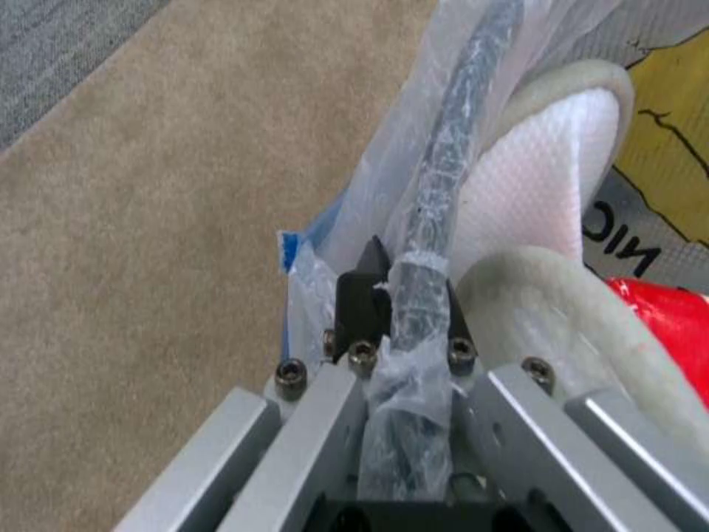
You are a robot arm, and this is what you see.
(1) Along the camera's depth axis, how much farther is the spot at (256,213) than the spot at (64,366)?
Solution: ~96 millimetres
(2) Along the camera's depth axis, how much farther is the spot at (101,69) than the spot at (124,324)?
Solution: ~95 millimetres
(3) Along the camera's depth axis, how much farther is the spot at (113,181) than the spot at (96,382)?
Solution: ~71 millimetres
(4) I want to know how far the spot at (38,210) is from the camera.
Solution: ~386 millimetres
